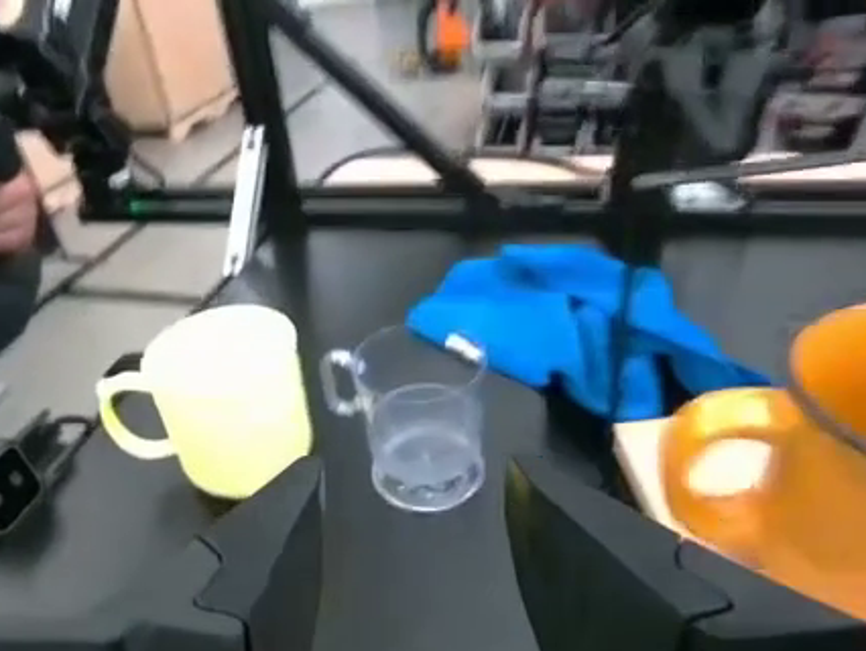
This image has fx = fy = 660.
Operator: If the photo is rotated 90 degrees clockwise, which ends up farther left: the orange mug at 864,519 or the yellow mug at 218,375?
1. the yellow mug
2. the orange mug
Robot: 2. the orange mug
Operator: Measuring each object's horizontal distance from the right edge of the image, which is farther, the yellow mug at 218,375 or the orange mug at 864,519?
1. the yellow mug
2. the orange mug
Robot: 1. the yellow mug
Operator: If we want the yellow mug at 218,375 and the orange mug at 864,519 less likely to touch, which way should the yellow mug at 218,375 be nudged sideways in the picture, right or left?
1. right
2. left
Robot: 2. left
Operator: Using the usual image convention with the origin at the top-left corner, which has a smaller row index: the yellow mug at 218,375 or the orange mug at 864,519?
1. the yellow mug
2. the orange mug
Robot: 1. the yellow mug
